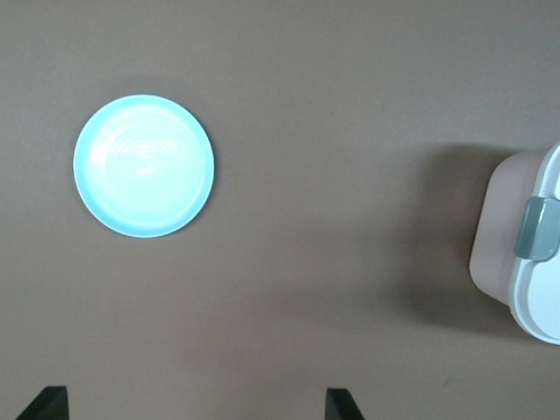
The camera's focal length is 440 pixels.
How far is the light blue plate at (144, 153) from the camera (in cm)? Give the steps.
True size ≈ 18.6 cm
Edge pixels: (143, 94), (143, 237)
Size in pixels = 237 - 94 = 143 px
Depth = focal length · true size / size in pixels = 440 · 18.6 / 143 = 57.2 cm
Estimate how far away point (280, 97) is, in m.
0.573
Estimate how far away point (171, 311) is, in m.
0.619
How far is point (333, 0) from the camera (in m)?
0.554
